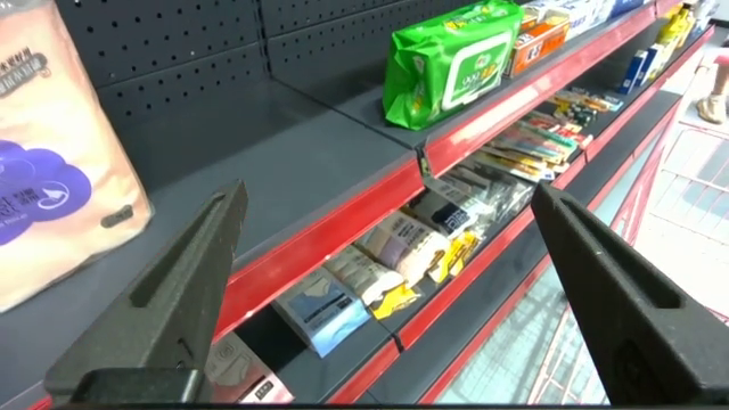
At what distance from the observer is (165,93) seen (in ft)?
1.644

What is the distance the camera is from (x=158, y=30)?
18.52 inches

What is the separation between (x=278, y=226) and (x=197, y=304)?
247 mm

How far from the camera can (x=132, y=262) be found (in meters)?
0.314

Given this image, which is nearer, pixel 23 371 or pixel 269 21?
pixel 23 371

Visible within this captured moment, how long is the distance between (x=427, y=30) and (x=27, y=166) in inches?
14.47

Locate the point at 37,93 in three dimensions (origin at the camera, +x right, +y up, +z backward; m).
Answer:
(-0.206, 0.075, -0.236)

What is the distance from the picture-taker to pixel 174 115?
50.1 centimetres

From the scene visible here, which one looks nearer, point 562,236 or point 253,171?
point 562,236

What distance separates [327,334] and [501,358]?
0.751 meters

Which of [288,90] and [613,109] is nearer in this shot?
[288,90]

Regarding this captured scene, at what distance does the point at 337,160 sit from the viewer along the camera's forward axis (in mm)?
410

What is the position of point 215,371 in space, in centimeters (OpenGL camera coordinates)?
(-23.9, -26.0, -60.6)

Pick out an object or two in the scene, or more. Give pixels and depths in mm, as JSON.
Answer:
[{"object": "matching tissue pack", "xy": [52, 148], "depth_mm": 255}]

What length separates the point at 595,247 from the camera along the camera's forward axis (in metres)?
0.097

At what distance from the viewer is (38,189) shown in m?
0.261

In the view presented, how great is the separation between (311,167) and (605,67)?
1594 millimetres

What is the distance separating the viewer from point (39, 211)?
0.878 feet
